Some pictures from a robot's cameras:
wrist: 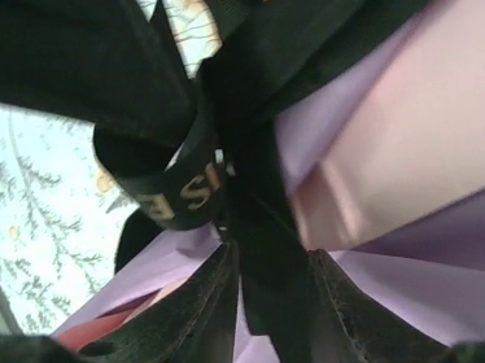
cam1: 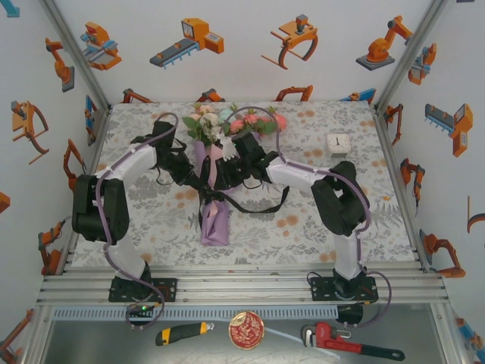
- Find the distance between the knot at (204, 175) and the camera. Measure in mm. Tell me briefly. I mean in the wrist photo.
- Close to 149 mm.
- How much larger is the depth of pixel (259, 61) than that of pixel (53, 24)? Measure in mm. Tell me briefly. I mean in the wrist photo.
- Depth difference is 35 mm.
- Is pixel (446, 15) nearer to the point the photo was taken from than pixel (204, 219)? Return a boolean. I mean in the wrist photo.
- true
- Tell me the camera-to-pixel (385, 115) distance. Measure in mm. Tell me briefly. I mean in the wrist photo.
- Close to 149 mm.
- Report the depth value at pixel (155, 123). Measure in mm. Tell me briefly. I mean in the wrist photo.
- It's about 137 mm away.
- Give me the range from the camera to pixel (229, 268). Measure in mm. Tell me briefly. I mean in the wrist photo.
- The camera is 124 mm from pixel (229, 268).
